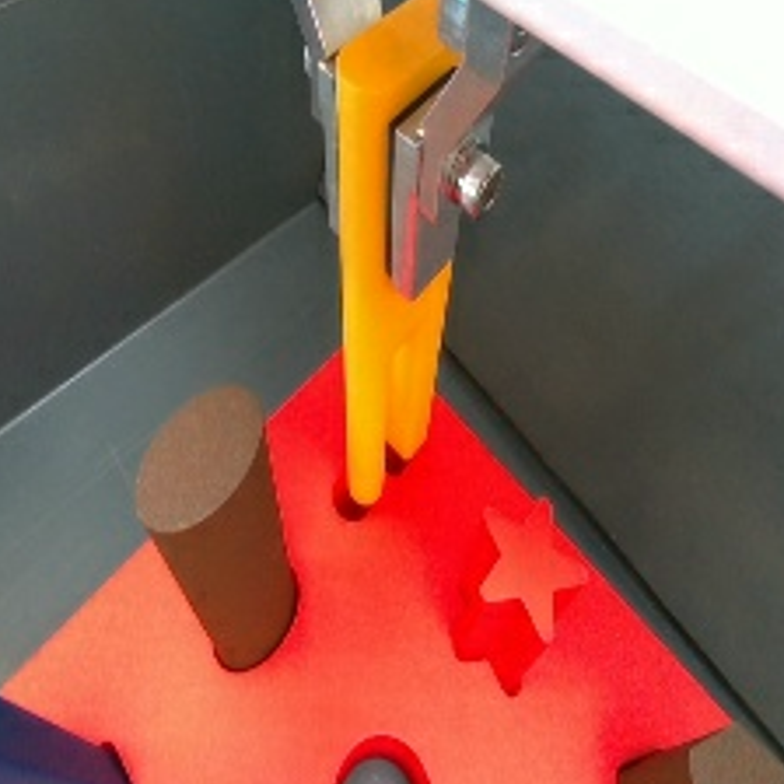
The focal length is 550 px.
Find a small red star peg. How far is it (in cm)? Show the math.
Pixel: (516, 582)
Endpoints: (469, 659), (552, 517)
Apparent size = sqrt((552 - 469)^2 + (659 - 517)^2) = 164 px
Real size ≈ 5.5 cm
Depth = focal length * real size / apparent size = 550 * 5.5 / 164 = 18.4 cm
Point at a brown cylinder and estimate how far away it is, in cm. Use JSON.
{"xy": [208, 498], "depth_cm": 12.6}
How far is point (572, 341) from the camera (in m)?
0.284
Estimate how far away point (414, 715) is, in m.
0.197
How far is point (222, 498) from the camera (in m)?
0.126
